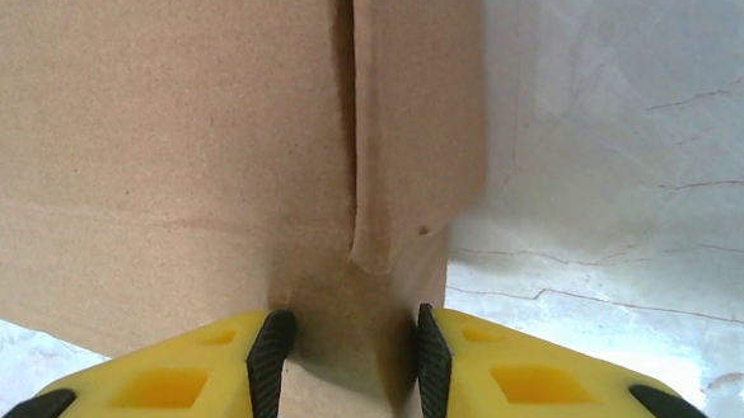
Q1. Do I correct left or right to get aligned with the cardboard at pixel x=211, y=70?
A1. In this image, the cardboard at pixel x=211, y=70 sits on the gripper's left.

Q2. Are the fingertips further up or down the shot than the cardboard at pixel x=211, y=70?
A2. In the shot, the fingertips appear further down.

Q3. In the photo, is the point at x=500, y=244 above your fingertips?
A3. Yes.

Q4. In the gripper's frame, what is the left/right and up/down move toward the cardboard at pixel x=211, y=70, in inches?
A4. To line the gripper up with the cardboard at pixel x=211, y=70 in its own frame, it should move 0.9in to the left and 1.9in up.

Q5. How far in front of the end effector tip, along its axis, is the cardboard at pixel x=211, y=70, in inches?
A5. The remaining forward travel before the fingers are even with the cardboard at pixel x=211, y=70 is 0.5in.

